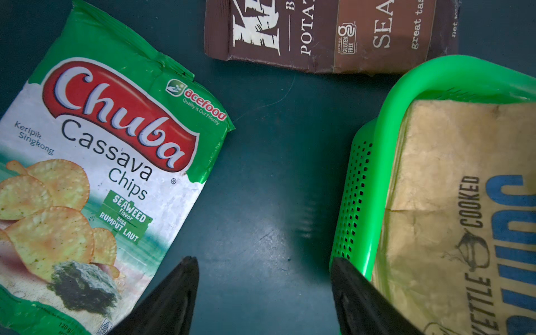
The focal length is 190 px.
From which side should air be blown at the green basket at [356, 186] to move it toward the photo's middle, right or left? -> right
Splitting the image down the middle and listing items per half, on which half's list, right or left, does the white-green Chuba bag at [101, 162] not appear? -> right
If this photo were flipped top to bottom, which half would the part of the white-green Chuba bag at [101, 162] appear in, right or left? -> left
